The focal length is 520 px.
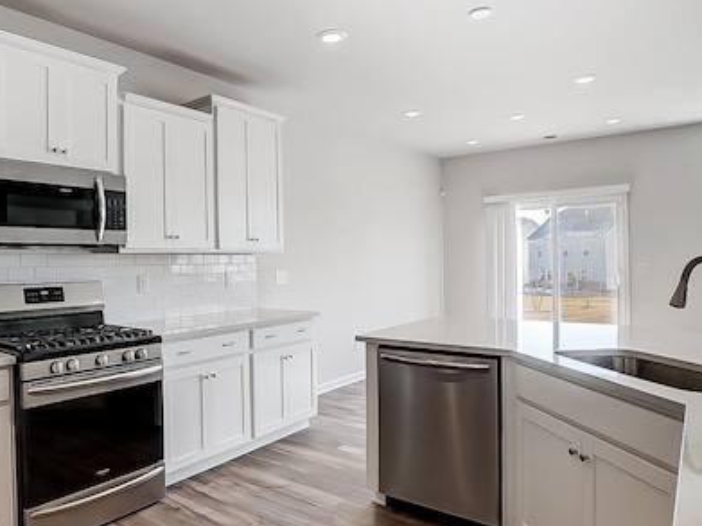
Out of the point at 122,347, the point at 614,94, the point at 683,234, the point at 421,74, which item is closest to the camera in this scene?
the point at 122,347

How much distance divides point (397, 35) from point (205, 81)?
1.53 m

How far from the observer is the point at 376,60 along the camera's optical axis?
3680 millimetres

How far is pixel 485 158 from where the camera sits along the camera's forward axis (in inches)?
287

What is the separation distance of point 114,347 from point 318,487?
4.79ft

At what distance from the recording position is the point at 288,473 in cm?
327

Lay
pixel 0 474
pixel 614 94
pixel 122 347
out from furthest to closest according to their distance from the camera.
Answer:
pixel 614 94 → pixel 122 347 → pixel 0 474

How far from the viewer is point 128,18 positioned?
2.86m

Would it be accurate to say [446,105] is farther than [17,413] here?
Yes

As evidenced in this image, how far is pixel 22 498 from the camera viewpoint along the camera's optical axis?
7.11ft

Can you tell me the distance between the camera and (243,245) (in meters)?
3.77

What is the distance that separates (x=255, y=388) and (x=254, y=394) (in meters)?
0.04

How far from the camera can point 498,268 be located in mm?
7183

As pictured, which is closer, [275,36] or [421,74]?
[275,36]

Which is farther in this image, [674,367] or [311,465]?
[311,465]

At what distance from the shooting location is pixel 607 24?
3.30 meters

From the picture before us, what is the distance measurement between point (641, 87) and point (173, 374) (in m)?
4.29

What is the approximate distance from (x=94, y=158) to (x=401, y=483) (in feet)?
7.98

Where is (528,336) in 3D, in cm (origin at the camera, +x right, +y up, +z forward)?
(88, -38, 282)

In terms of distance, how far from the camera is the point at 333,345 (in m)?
5.37

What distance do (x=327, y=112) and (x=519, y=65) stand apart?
5.87 feet

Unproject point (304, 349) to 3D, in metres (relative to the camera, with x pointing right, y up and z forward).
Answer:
(-0.38, -0.66, 3.96)

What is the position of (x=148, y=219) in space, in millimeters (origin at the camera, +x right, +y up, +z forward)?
(-1270, 268, 3095)
